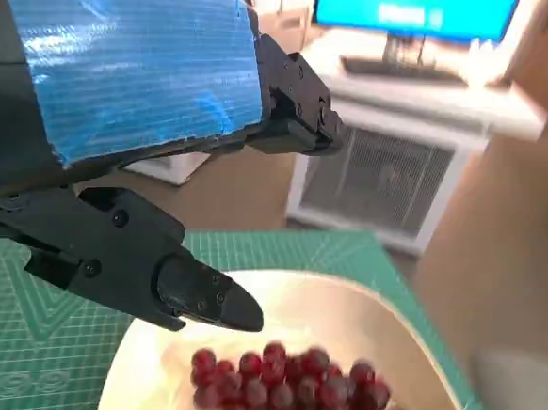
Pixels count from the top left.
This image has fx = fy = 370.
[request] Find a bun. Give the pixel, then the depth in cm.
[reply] Not in this picture
[request] farther from camera: the surface at (176, 391) than the surface at (343, 65)? Write 1 for yes and 0 for no.
[reply] 0
[request] From the camera, how far is the plate at (389, 323) in cm? Leave out the unit.
[reply] 31.3
[request] Distance from camera to the surface at (456, 5): does it exceed 49cm? Write 1 for yes and 0 for no.
[reply] 1
